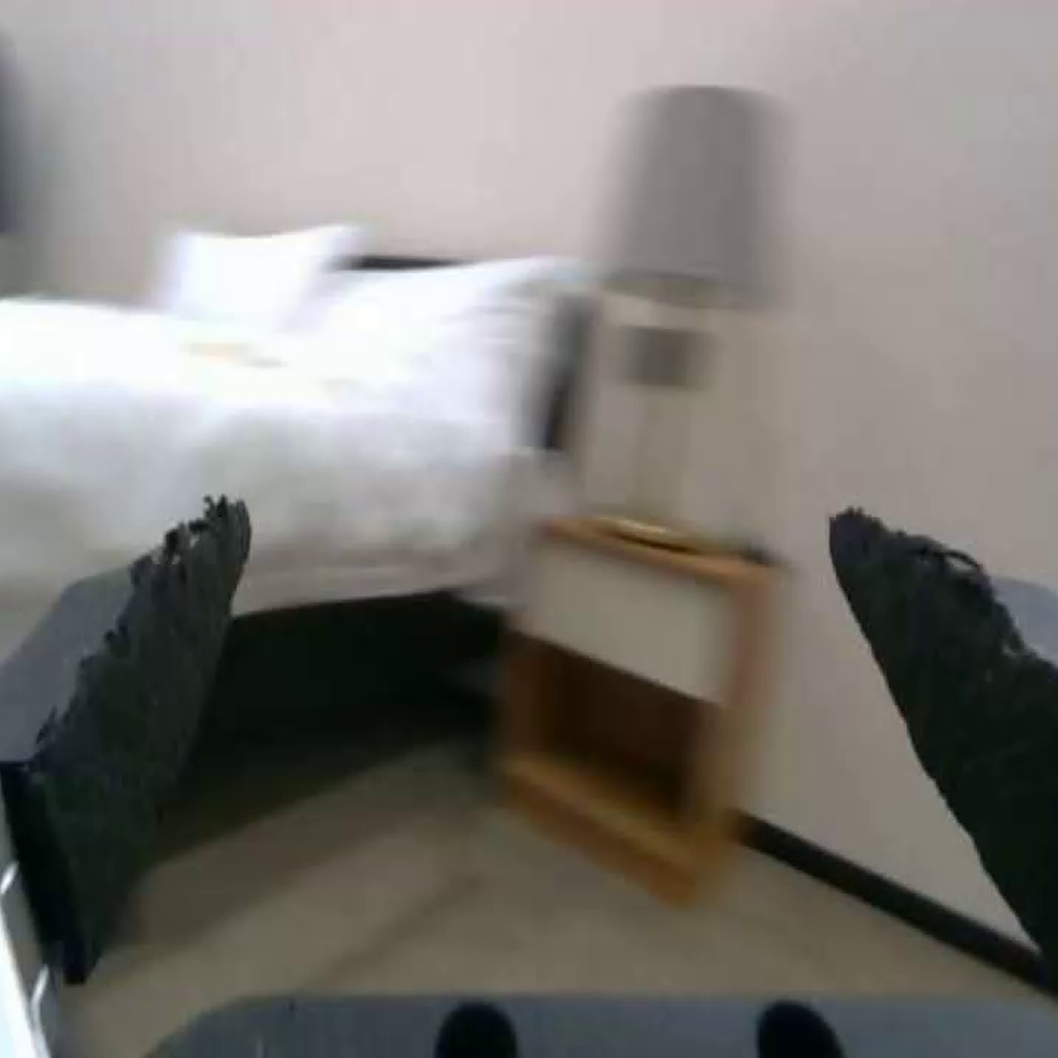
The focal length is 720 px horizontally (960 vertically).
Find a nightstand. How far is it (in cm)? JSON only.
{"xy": [638, 644], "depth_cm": 123.3}
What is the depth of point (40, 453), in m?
0.716
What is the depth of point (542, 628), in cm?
130.1
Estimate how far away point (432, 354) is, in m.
1.525
